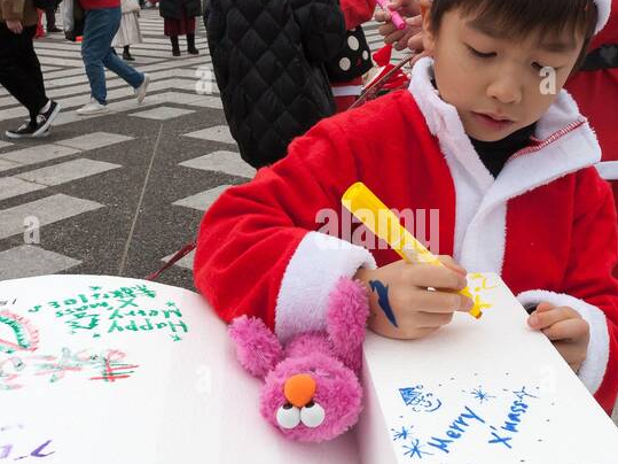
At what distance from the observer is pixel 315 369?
929 mm

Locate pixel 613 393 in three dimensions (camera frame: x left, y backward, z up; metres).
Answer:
(-0.48, -1.20, -0.25)

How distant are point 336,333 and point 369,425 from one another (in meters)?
0.12

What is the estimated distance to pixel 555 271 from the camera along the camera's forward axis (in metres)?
1.21

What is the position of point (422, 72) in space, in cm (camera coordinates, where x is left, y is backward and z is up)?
(-18, -121, 24)

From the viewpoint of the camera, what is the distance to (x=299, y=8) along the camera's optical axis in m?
3.17

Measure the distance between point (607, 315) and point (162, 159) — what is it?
4.79 metres

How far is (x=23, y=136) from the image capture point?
6543 millimetres

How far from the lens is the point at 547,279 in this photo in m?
1.21

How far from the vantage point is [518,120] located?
3.65ft

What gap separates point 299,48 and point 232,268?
2.31m

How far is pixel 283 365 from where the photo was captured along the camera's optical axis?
937mm

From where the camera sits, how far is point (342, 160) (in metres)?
1.21

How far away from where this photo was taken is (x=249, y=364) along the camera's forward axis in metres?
1.01

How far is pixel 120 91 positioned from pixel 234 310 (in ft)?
25.8

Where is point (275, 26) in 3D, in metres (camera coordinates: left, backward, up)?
(0.12, -3.18, 0.79)

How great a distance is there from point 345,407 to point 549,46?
560 mm

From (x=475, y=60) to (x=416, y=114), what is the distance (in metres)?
0.17
